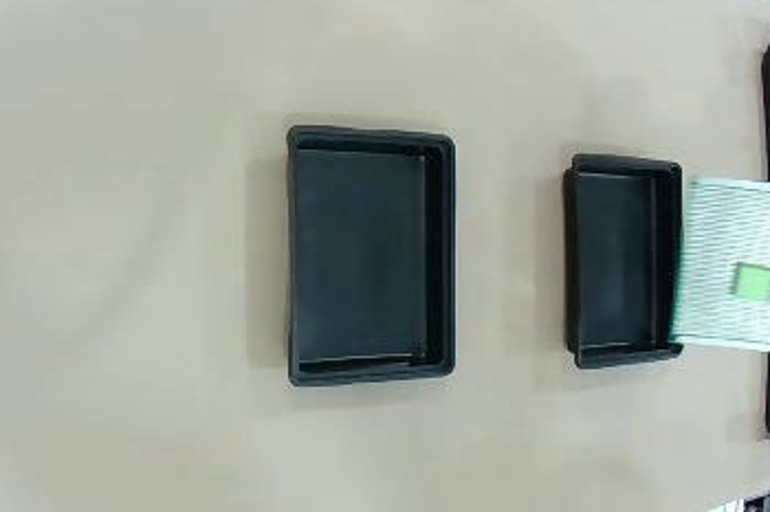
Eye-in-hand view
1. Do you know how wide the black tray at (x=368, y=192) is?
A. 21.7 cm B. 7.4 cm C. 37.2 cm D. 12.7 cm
D
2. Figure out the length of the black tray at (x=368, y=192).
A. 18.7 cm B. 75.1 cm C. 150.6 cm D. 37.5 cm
A
